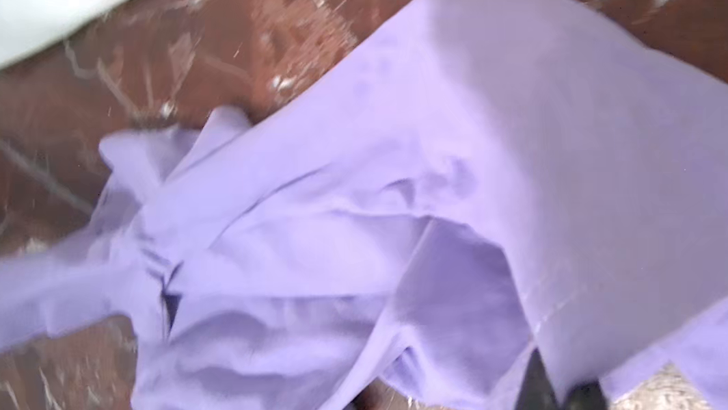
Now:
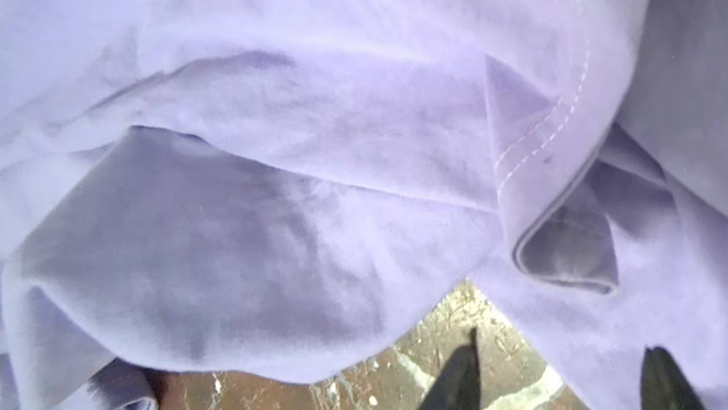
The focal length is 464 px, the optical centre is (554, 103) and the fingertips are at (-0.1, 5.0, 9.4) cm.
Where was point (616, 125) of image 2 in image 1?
out of view
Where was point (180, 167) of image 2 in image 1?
[466, 250]
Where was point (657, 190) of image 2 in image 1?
out of view
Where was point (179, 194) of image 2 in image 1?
[470, 270]
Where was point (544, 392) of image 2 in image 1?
out of view
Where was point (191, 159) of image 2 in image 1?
[469, 245]
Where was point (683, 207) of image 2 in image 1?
out of view
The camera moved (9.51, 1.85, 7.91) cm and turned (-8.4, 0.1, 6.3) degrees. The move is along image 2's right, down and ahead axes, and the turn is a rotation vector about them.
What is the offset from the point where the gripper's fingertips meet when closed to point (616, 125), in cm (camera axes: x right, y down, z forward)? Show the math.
Same point in image 1: out of view, so can't triangulate
Estimated depth ≈ 12.7 cm
Right of the camera = (x − centre x) × depth / focal length = (616 − 554) × 12.7 / 464 = 1.7 cm
Down from the camera = (y − centre y) × depth / focal length = (125 − 103) × 12.7 / 464 = 0.6 cm
From the fingertips = (right, down, depth) − fingertips = (1.7, 0.6, 12.7) − (-0.1, 5.0, 9.4) = (1.8, -4.4, 3.3) cm
Between the fingers? no
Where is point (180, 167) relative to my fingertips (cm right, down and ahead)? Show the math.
Same point in image 1: (466, 250)
Lens distortion: small
With the camera's turn undone = (466, 250) rotated by (8.4, -0.1, -6.3) degrees = (481, 187)
Shift in x = 481 − 180 = 301 px
Pixels from centre = 481 − 554 = -73 px
Depth = (focal length × move right − pixels from centre × move ahead) / shift = (464 × 9.51 − (-73) × 7.91) / 301 = (4412.64 − (-577.43)) / 301 = 4990.07 / 301 = 16.6 cm
Right of the camera ≈ -13.4 cm
Down from the camera ≈ 2.1 cm
From the fingertips = (right, down, depth) − fingertips = (-13.4, 2.1, 16.6) − (-0.1, 5.0, 9.4) = (-13.3, -2.9, 7.2) cm
Between the fingers? no
